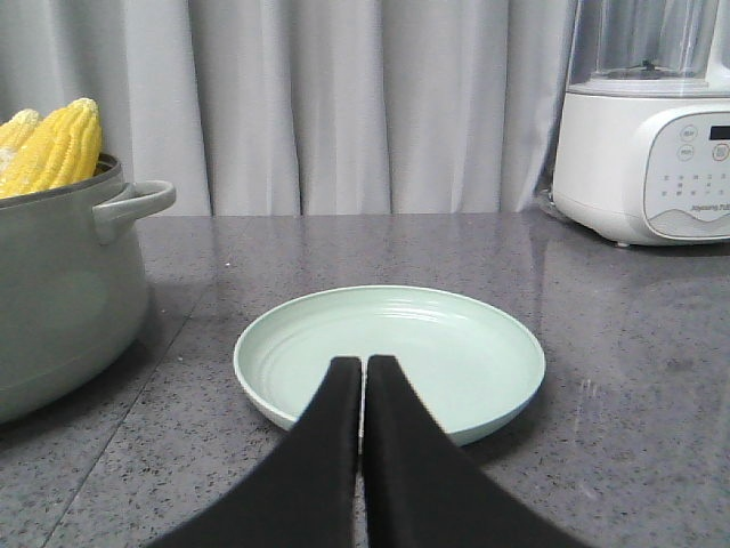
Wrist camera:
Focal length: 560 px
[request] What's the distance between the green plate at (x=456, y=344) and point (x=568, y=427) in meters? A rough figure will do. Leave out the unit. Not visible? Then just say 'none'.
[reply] 0.10
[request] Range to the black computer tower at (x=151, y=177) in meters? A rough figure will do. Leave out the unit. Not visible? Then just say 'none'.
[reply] none
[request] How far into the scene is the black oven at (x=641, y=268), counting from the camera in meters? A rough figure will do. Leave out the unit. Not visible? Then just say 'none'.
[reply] none
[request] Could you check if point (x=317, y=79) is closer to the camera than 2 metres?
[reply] yes
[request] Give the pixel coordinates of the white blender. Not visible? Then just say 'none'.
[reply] (x=650, y=127)
